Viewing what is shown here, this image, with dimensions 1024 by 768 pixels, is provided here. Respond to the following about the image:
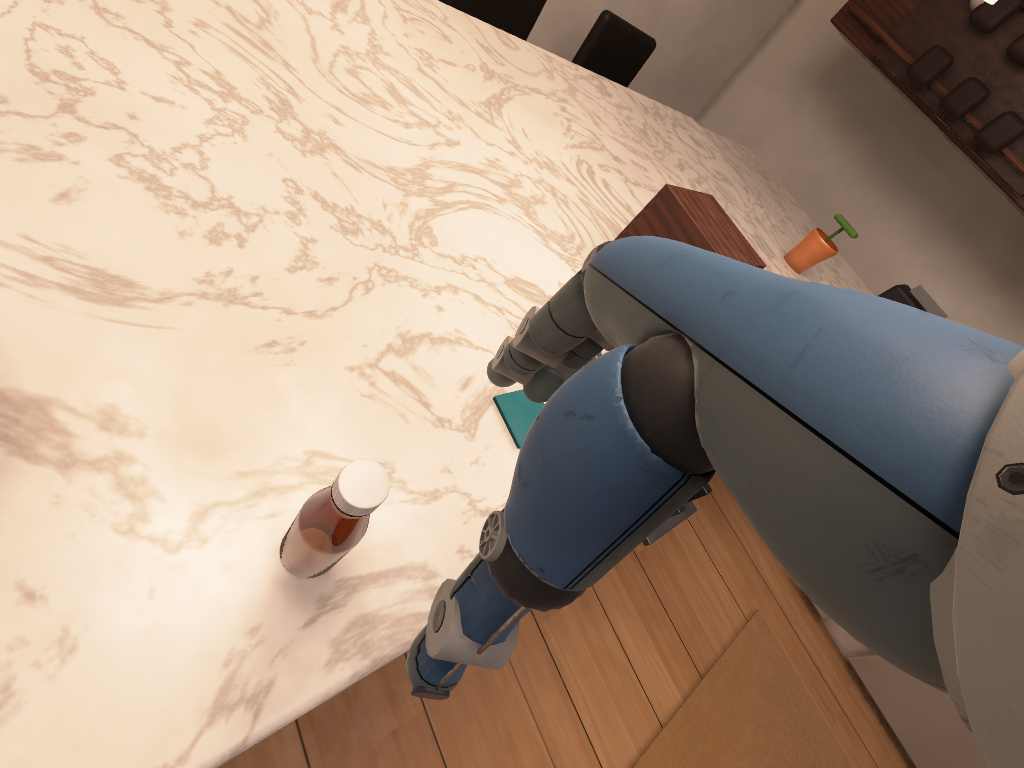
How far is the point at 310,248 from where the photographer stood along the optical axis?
23.48 inches

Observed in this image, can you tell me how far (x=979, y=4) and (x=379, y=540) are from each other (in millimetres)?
2866

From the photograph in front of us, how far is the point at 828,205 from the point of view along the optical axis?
2.76 meters

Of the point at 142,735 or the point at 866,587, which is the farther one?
the point at 142,735

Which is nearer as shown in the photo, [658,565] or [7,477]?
[7,477]

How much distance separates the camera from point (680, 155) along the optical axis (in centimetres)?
177.3

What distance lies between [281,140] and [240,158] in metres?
0.08

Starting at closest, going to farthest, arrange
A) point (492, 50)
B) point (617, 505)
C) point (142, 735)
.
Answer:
point (617, 505), point (142, 735), point (492, 50)

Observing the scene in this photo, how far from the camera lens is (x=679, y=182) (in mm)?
1588

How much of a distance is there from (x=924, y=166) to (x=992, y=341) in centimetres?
337.7

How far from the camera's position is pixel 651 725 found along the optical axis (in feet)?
4.88

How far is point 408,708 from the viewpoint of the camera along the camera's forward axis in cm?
116.4

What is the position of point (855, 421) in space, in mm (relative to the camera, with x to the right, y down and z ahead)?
(54, 6, 71)

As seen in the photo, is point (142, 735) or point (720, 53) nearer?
point (142, 735)

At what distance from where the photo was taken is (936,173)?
2398 millimetres

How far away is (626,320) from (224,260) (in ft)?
1.78

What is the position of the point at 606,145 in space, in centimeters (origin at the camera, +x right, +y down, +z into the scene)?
(29.0, -73.1, 139.0)

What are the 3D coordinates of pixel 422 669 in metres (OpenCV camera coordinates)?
(-0.038, 0.121, 0.192)

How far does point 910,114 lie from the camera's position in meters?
2.43

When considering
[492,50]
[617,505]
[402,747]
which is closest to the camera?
[617,505]

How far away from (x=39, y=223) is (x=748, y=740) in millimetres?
2292

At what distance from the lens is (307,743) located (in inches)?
40.57

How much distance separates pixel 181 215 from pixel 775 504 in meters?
0.65
